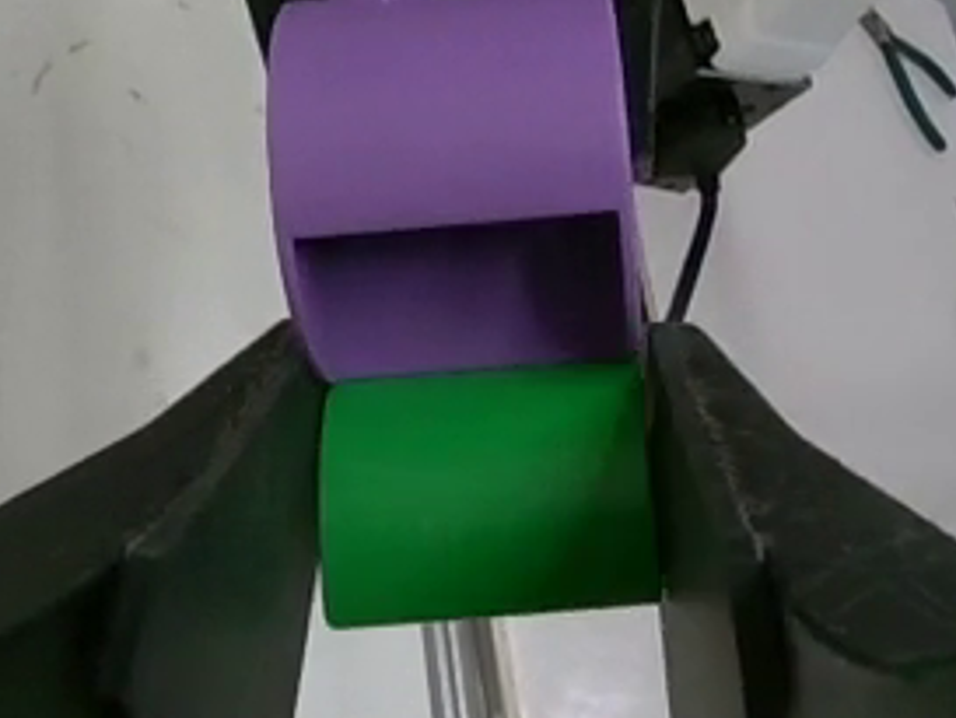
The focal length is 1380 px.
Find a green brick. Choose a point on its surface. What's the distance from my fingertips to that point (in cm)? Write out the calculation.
Where the fingertips would meet: at (484, 350), depth ≈ 14.9 cm
Green brick: at (485, 492), depth ≈ 12.7 cm
Ahead = object depth - fingertip depth = 12.7 - 14.9 = -2.2 cm
Right of the fingertips ≈ 0.1 cm
Down from the fingertips ≈ 1.1 cm
Total distance = √(ahead² + right² + down²) = √((-2.2)² + 0.1² + 1.1²) = 2.5 cm
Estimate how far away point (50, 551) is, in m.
0.083
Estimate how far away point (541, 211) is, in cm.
12.3
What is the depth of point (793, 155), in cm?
82.7
